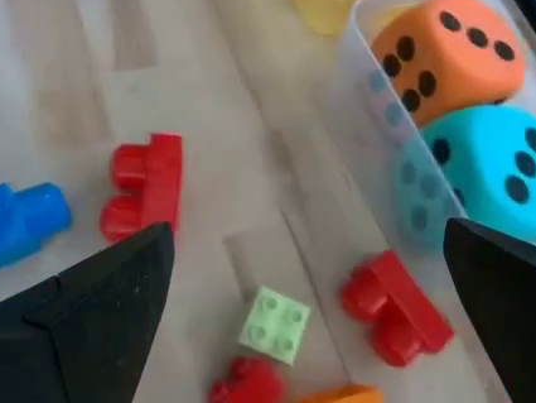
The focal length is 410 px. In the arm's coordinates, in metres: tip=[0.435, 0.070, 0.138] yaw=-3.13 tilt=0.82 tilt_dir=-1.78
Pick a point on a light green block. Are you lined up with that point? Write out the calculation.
Light green block: at (273, 331)
Where the gripper would land if lowered straight down: (239, 308)
Offset right in the image ~ 0.016 m
Offset up in the image ~ -0.013 m
Image right, in the arm's axes = (cos(yaw), sin(yaw)) = (cos(-3.13), sin(-3.13)) = (-1.000, -0.012)
Image up, in the arm's axes = (-sin(yaw), cos(yaw)) = (0.012, -1.000)
Move = offset right * image right + offset up * image up = 0.016 * (-1.000, -0.012) + (-0.013) * (0.012, -1.000) = (-0.016, 0.013) m
New position = tip + move = (0.435, 0.070) + (-0.016, 0.013) = (0.419, 0.083) m
Length of the move = sqrt((-0.016)**2 + 0.013**2) = 0.021 m
Lined up (within 0.02 m)? 0.021 >= 0.02, so no
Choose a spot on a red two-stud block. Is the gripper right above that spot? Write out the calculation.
Red two-stud block: at (385, 301)
Where the gripper would land if lowered straight down: (239, 308)
Offset right in the image ~ 0.084 m
Offset up in the image ~ 0.005 m
Image right, in the arm's axes = (cos(yaw), sin(yaw)) = (cos(-3.13), sin(-3.13)) = (-1.000, -0.012)
Image up, in the arm's axes = (-sin(yaw), cos(yaw)) = (0.012, -1.000)
Move = offset right * image right + offset up * image up = 0.084 * (-1.000, -0.012) + 0.005 * (0.012, -1.000) = (-0.084, -0.006) m
New position = tip + move = (0.435, 0.070) + (-0.084, -0.006) = (0.351, 0.064) m
Length of the move = sqrt((-0.084)**2 + (-0.006)**2) = 0.084 m
Lined up (within 0.02 m)? 0.084 >= 0.02, so no
